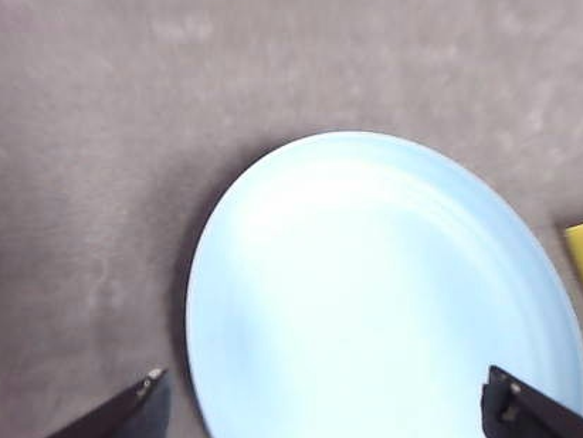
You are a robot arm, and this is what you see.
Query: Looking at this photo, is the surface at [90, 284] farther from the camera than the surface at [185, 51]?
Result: No.
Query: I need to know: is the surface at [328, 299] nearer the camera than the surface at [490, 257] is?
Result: Yes.
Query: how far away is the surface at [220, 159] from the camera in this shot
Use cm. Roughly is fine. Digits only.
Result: 32
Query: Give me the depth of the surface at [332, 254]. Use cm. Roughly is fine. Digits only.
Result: 31
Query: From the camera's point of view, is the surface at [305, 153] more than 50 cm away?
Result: No.
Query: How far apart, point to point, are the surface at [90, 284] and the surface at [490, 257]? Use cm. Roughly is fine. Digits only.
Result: 20
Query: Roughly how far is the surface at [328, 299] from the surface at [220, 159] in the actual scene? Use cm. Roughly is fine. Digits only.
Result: 9
